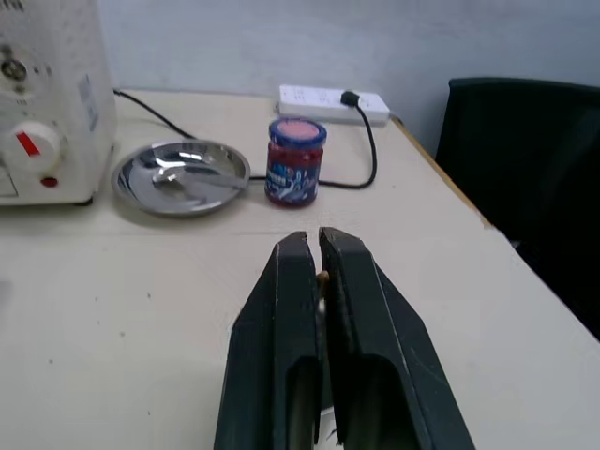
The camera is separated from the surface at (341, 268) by 3 inches.
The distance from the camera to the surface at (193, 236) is 15 inches.
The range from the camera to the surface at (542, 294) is 14 inches.
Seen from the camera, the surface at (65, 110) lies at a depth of 12 inches.
